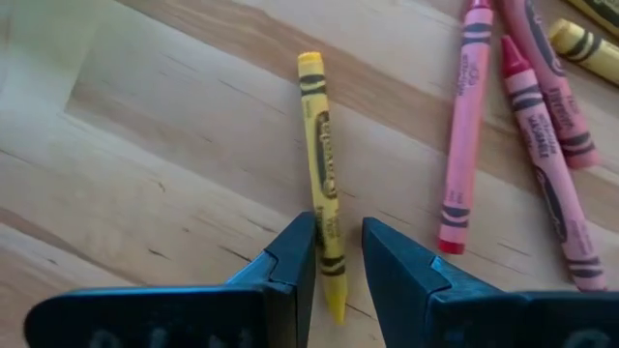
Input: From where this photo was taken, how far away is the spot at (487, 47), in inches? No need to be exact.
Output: 4 in.
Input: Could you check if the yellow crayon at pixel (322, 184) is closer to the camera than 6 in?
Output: Yep.
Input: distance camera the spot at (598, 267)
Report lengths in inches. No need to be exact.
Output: 4 in.
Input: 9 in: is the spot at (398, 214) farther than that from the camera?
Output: Nope.
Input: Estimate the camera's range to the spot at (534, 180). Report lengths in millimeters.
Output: 111 mm.
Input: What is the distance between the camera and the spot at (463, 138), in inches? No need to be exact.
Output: 4 in.
